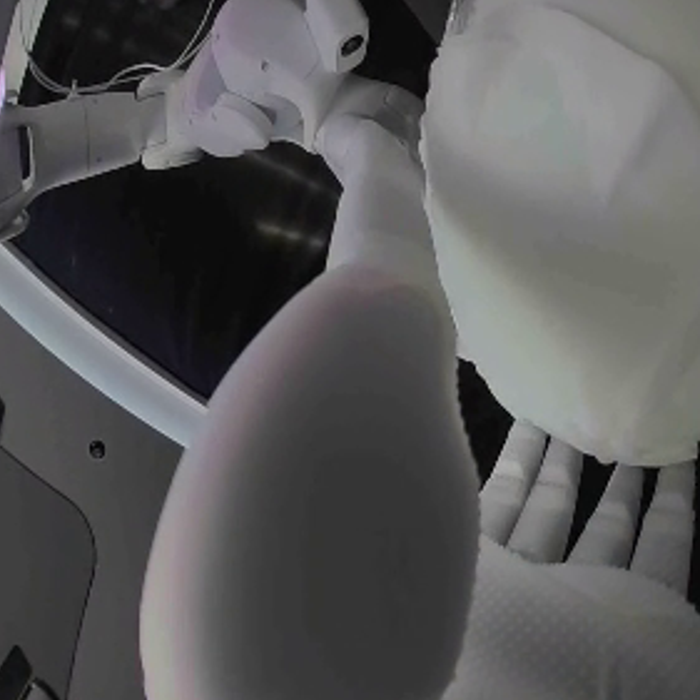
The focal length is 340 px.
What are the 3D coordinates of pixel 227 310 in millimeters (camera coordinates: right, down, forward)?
(-471, -122, 1286)

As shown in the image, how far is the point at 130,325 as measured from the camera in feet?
4.348

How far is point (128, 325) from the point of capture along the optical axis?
4.351ft

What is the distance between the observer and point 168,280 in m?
1.216

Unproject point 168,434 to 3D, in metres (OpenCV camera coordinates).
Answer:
(-0.775, 0.269, 1.341)

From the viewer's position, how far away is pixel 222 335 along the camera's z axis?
1348mm

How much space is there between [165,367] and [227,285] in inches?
19.89

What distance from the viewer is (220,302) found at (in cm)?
126.9

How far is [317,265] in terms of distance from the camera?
3.878ft

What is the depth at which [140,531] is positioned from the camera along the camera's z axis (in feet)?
3.680

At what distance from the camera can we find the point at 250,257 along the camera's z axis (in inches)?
46.12

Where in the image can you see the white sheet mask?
(624, 195)
